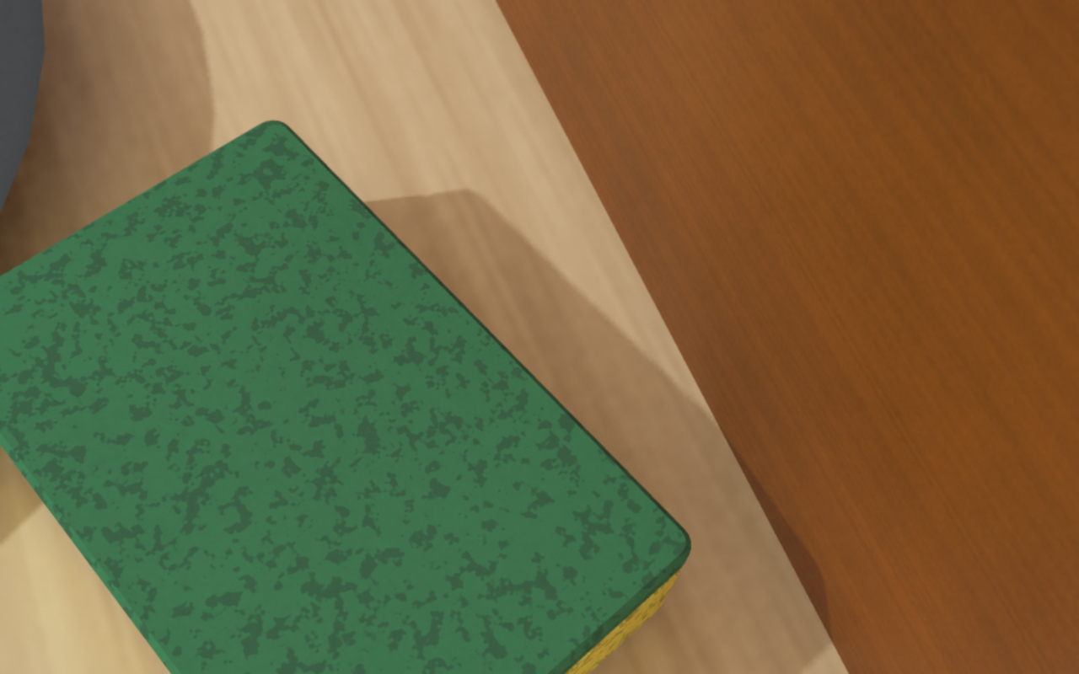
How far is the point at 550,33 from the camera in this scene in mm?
233

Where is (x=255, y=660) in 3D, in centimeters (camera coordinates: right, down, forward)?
(-3.8, 4.4, 15.8)

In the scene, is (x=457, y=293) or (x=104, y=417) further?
(x=457, y=293)

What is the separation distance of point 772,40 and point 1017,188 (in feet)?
0.153

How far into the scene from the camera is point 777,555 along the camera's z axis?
20.1 cm

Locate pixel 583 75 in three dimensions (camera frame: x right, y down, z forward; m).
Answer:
(0.008, -0.050, 0.223)

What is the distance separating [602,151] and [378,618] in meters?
0.104

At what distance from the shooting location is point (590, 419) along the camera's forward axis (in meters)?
0.211

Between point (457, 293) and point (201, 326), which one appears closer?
point (201, 326)

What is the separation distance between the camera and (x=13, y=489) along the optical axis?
0.197 meters

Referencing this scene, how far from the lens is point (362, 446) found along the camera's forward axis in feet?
0.574

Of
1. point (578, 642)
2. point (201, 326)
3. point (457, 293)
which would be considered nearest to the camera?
point (578, 642)

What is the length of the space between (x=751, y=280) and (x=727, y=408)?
0.106 feet

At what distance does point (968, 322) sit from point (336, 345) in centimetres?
9.5

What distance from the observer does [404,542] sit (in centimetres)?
16.8

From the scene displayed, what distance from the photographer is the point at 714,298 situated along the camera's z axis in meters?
0.197

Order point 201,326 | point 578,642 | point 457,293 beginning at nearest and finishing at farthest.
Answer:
point 578,642 → point 201,326 → point 457,293

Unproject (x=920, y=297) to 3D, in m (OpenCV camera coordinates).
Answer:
(0.045, -0.005, 0.140)

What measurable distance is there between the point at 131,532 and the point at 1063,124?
0.129m

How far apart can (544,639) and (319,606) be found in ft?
0.103

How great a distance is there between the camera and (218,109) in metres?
0.240

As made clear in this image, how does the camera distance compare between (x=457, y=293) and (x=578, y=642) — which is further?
(x=457, y=293)

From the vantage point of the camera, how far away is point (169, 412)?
6.90 inches
